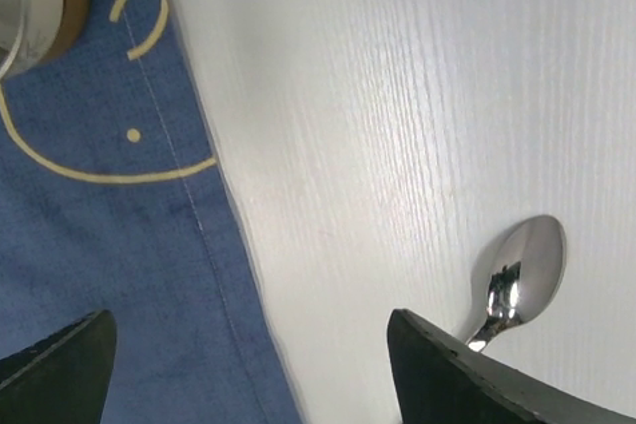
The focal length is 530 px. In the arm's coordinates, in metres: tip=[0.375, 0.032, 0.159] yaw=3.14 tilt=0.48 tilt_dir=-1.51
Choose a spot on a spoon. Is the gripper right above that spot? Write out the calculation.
Spoon: pixel (528, 264)
Where the gripper would land: (263, 180)
Offset right in the picture ≈ 0.150 m
Offset up in the picture ≈ -0.045 m
Picture right, in the arm's axes = (cos(yaw), sin(yaw)) = (cos(3.14), sin(3.14)) = (-1.000, 0.002)
Picture up, in the arm's axes = (-sin(yaw), cos(yaw)) = (-0.002, -1.000)
Move = offset right * picture right + offset up * picture up = 0.150 * (-1.000, 0.002) + (-0.045) * (-0.002, -1.000) = (-0.150, 0.045) m
Goal = tip + move = (0.375, 0.032) + (-0.150, 0.045) = (0.225, 0.077) m
Length of the move = sqrt((-0.150)^2 + 0.045^2) = 0.157 m
Lined up (within 0.02 m)? 0.157 >= 0.02, so no
